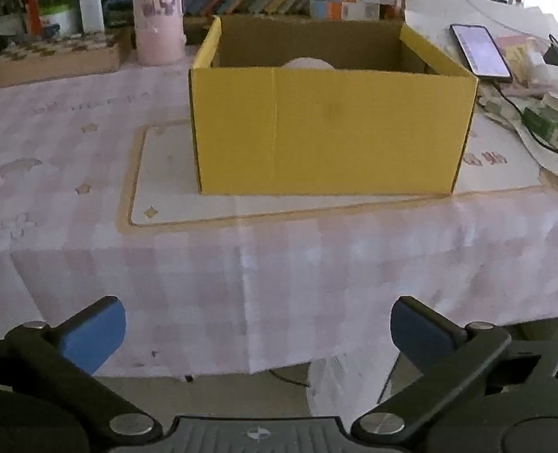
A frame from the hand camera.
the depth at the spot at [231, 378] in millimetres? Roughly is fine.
roughly 1032mm
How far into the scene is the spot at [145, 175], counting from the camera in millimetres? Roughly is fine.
roughly 397mm
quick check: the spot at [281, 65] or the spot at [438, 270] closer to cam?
the spot at [438, 270]
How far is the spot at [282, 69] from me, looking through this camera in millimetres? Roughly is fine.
roughly 303mm
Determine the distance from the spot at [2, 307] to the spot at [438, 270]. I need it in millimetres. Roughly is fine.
roughly 418mm
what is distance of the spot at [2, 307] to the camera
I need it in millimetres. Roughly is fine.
roughly 344mm
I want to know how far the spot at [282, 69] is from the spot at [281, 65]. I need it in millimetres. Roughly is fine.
roughly 215mm
